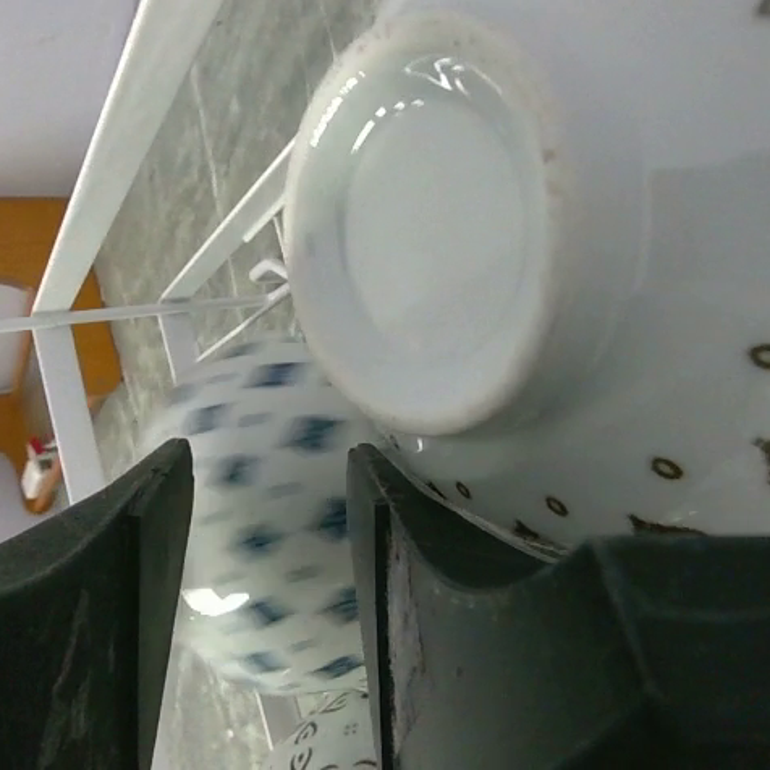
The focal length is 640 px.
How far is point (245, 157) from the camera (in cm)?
30.6
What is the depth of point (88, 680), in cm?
6.4
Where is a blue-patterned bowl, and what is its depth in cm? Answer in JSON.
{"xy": [269, 604], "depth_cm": 14.5}
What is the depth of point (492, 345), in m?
0.071
